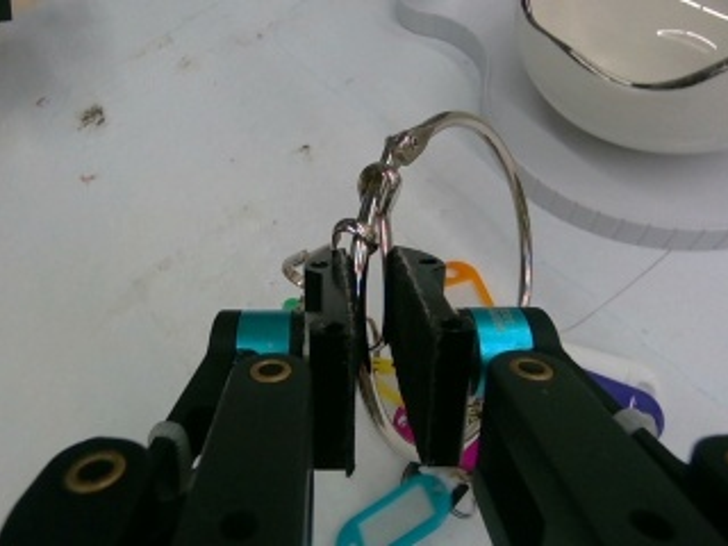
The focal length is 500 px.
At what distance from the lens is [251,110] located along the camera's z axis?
11.86 inches

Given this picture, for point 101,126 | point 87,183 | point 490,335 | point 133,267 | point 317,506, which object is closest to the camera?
point 490,335

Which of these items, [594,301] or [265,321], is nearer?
[265,321]

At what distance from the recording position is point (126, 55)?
0.345 meters

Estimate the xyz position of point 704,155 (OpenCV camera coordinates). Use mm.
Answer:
(150, -52, 233)

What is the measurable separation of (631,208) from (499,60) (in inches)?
4.36

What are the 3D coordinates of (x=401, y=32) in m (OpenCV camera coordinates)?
(0.023, -0.154, 0.319)

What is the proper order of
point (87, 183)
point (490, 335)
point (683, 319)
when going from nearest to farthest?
point (490, 335), point (683, 319), point (87, 183)

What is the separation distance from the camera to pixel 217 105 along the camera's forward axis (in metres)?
0.307

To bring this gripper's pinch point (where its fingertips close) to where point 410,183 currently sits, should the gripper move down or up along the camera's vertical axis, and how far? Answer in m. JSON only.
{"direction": "up", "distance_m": 0.053}

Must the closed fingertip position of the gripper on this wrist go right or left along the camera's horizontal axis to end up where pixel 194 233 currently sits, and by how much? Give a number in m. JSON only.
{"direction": "left", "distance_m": 0.090}

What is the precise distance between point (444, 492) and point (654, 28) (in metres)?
0.244

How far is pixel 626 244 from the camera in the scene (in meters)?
0.232

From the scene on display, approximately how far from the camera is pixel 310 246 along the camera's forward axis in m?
0.248

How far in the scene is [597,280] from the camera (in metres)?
0.225

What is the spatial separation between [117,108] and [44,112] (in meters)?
0.058

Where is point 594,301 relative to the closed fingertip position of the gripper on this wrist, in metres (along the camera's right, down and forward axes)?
(0.100, 0.006, 0.108)

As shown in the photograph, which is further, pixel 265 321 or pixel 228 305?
pixel 228 305

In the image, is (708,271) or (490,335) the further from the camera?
(708,271)

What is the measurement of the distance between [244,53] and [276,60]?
0.086 feet

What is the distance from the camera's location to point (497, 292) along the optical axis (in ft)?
0.744

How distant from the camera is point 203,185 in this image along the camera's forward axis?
276 mm

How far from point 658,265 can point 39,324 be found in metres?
0.297

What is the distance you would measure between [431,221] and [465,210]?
18 mm

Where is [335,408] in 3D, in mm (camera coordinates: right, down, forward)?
(-5, 22, 80)

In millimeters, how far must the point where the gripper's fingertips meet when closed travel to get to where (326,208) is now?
152

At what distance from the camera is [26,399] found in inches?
8.77
